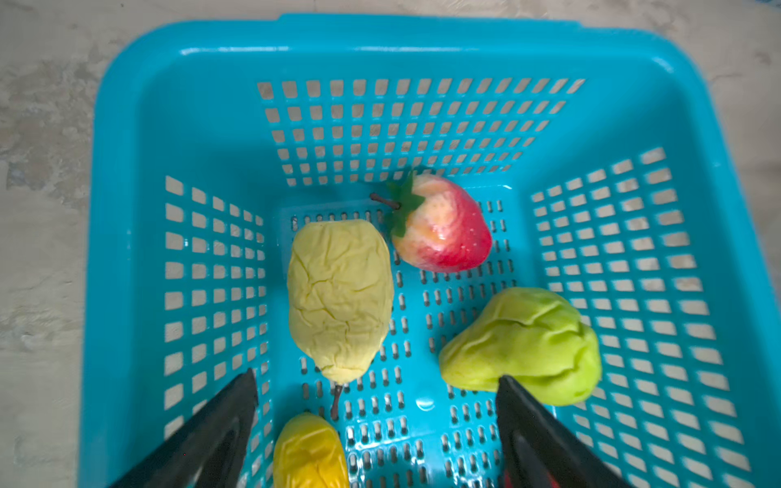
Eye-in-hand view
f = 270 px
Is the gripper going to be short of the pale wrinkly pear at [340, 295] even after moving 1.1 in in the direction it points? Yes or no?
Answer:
Yes
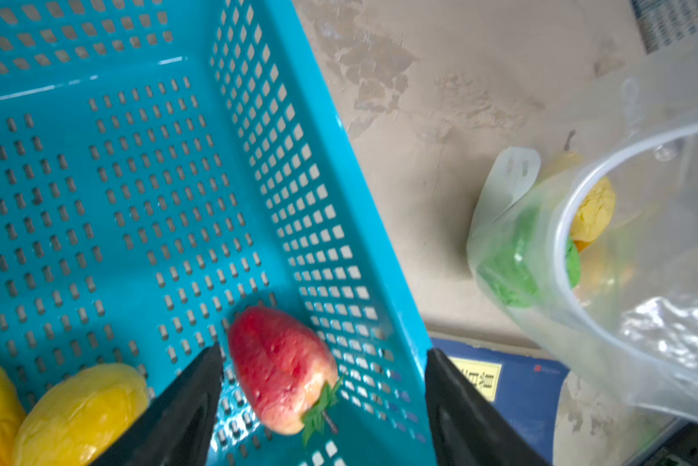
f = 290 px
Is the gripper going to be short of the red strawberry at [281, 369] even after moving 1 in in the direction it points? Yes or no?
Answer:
Yes
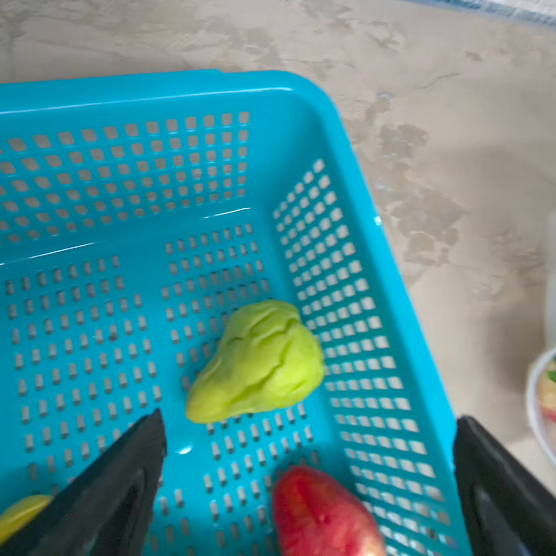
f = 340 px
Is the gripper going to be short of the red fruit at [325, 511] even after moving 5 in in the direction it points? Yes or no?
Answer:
No
